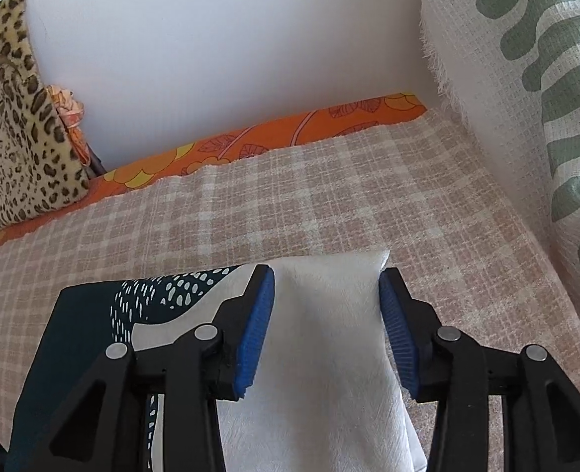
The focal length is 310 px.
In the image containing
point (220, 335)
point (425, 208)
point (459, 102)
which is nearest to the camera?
point (220, 335)

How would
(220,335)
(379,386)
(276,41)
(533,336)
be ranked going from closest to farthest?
(220,335), (379,386), (533,336), (276,41)

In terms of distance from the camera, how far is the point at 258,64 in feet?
1.203

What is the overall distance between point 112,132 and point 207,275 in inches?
15.54

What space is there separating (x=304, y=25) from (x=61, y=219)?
43.5 centimetres

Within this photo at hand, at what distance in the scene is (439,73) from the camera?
0.291 m

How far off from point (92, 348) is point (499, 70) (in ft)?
1.412

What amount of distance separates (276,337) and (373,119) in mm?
295

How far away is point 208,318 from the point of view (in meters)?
0.149

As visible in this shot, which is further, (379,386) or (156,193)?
(156,193)

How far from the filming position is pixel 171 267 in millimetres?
266

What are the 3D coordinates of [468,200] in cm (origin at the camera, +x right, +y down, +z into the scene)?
(15.3, -2.7, 23.2)

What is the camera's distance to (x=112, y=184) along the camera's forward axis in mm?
381

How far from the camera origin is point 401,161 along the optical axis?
27.8 centimetres

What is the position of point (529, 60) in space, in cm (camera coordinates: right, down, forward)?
(22.3, -15.9, 18.8)

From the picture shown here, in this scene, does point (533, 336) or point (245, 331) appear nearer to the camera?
point (245, 331)

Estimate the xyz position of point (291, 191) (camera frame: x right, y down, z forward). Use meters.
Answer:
(0.001, -0.042, 0.286)

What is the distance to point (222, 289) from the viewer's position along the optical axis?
0.506ft

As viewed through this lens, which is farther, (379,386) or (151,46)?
(151,46)

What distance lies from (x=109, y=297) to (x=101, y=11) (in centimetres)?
37.1

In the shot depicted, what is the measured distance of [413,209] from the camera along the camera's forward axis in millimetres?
244

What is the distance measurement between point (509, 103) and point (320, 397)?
31.1 centimetres

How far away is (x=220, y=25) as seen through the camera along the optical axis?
31.9 centimetres
